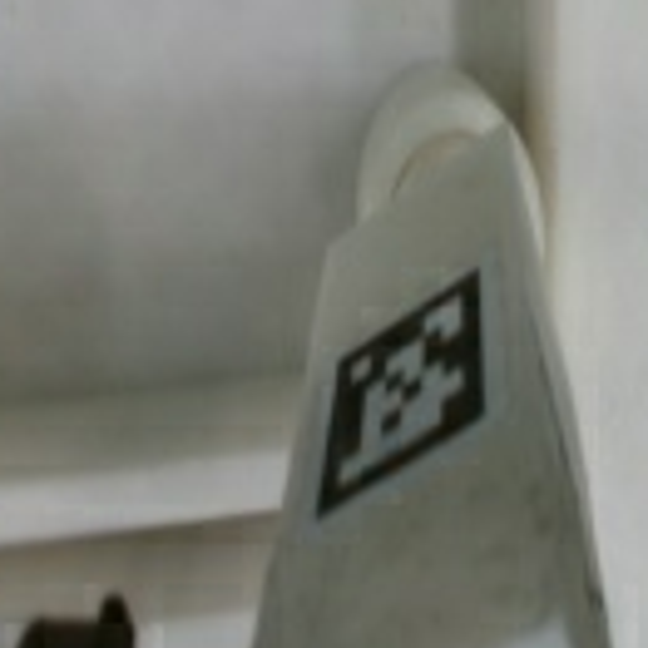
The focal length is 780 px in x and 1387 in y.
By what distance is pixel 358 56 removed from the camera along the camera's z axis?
0.515 ft

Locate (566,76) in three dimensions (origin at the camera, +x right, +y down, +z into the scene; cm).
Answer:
(4.2, -2.4, 13.1)

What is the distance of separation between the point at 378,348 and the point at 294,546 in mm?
20

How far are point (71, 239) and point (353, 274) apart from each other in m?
0.077

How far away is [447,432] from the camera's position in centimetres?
8.0

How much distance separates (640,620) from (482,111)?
6.4 cm

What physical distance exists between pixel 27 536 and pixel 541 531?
0.111 meters

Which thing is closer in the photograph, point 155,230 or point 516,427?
point 516,427

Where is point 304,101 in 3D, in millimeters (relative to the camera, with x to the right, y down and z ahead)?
(-4, -25, 159)

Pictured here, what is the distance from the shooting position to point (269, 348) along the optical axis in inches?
6.58

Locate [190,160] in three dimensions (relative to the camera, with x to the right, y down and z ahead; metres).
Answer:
(-0.027, -0.019, 0.161)

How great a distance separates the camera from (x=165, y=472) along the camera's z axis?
0.149 metres

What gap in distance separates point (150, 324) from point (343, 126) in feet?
0.152

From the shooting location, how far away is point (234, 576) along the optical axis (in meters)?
0.152

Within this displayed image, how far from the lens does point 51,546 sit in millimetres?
155

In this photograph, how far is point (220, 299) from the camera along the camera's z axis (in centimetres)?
16.6

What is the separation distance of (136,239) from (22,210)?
0.022 metres

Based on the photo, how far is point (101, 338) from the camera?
168 millimetres

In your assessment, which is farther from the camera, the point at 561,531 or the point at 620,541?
the point at 620,541

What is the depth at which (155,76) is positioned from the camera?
6.25 inches

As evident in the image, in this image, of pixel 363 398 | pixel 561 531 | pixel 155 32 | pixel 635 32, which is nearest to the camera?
pixel 561 531

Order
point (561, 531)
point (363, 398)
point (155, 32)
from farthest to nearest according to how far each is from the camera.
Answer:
point (155, 32) > point (363, 398) > point (561, 531)

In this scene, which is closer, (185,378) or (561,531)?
(561,531)
